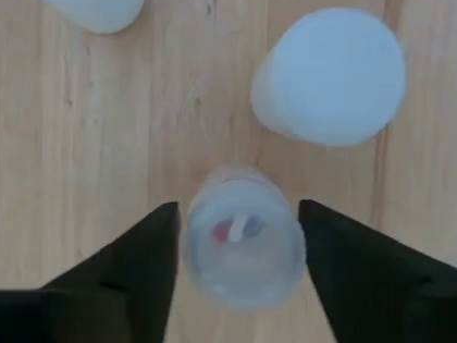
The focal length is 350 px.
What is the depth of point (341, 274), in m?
0.080
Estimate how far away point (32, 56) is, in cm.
14.6
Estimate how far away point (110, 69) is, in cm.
14.5
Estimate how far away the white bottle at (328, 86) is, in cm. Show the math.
Real size ≈ 3.2 cm
Endpoints: (303, 139), (365, 13)
Size in the image = √((365 - 303)² + (139 - 13)²) = 140 px
Depth = focal length × real size / size in the image = 350 × 3.2 / 140 = 8.0 cm
